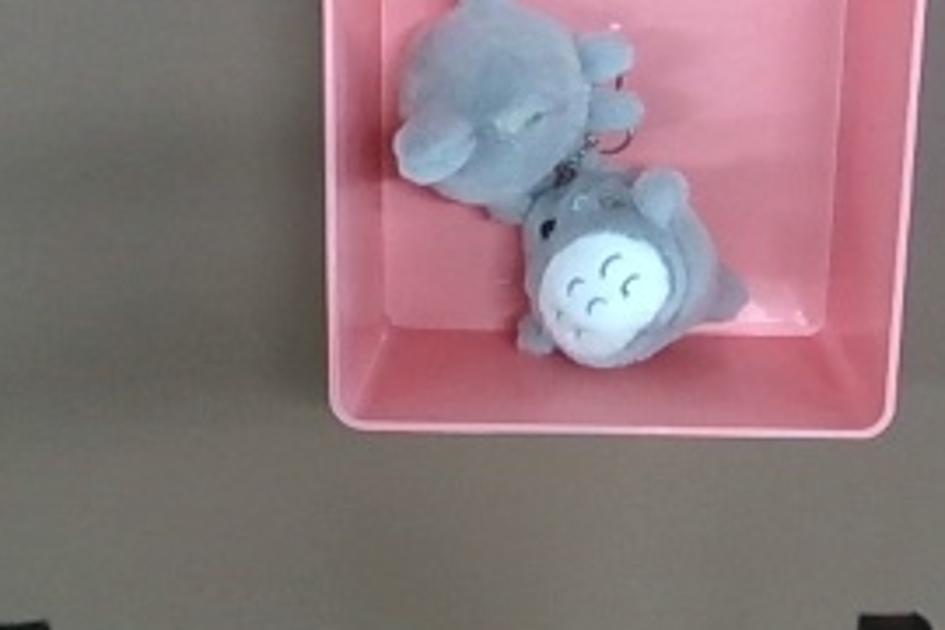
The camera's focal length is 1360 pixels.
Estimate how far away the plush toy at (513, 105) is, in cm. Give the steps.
Actual size ≈ 9.0 cm
Edge pixels: (464, 200), (559, 21)
Apparent size = √((559 - 464)² + (200 - 21)²) = 203 px
Depth = focal length · actual size / apparent size = 1360 · 9.0 / 203 = 60.3 cm
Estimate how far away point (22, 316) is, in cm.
67.4
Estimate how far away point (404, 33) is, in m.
0.645
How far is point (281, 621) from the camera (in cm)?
70.7
